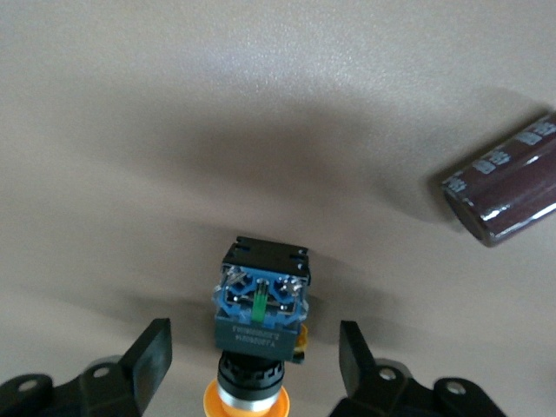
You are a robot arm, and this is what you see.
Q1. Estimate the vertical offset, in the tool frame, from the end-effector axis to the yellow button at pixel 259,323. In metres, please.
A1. 0.020 up

